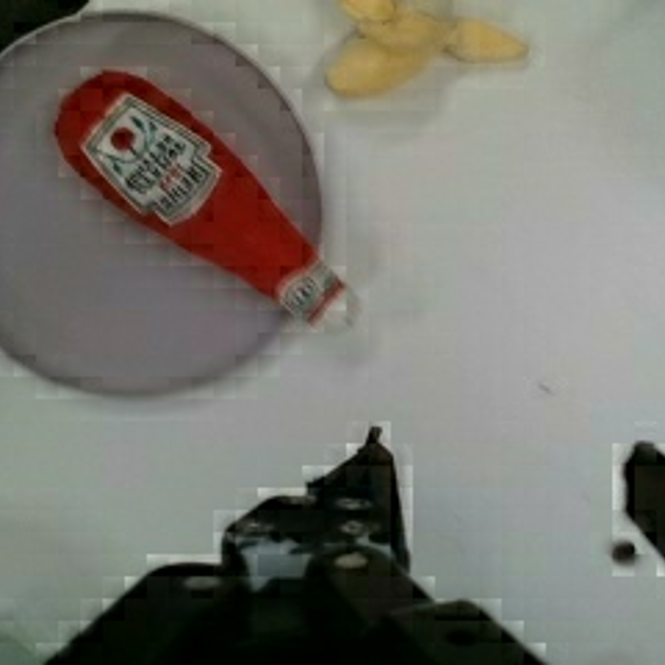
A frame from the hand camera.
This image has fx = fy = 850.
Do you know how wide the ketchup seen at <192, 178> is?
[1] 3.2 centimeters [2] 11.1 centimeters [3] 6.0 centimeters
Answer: 3
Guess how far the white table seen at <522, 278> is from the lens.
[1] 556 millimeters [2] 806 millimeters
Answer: 1
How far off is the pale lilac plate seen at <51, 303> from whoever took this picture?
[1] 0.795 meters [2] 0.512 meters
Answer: 2
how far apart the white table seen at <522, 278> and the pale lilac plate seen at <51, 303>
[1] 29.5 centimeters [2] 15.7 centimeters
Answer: 1
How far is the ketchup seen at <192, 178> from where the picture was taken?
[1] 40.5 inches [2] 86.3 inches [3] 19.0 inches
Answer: 3
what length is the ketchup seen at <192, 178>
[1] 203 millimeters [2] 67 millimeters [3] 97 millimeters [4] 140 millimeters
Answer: 1
